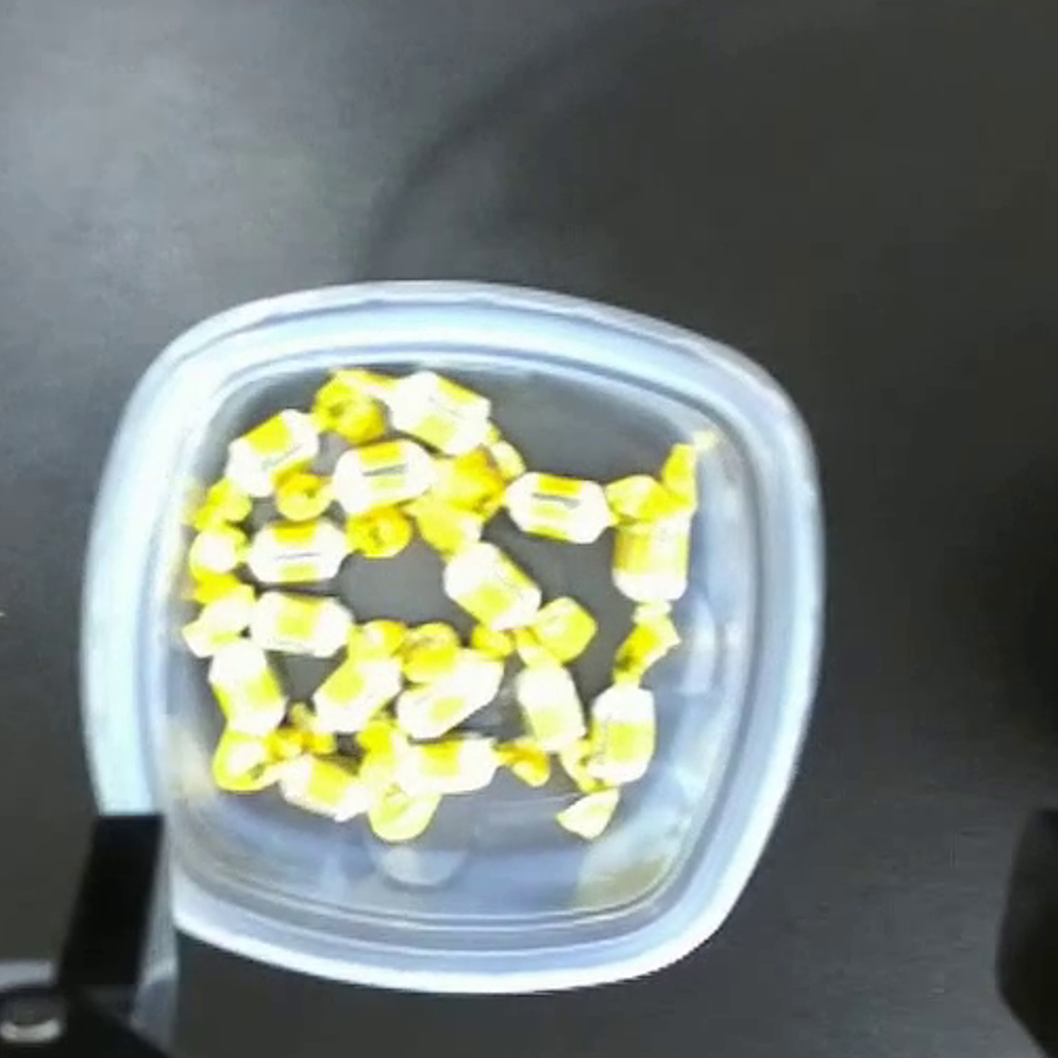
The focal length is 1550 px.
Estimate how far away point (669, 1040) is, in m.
0.46
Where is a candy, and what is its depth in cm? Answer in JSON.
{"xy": [298, 622], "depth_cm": 42.6}
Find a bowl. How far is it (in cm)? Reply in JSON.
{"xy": [485, 907], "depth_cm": 43.8}
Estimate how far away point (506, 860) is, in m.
0.44
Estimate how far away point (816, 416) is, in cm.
40.8
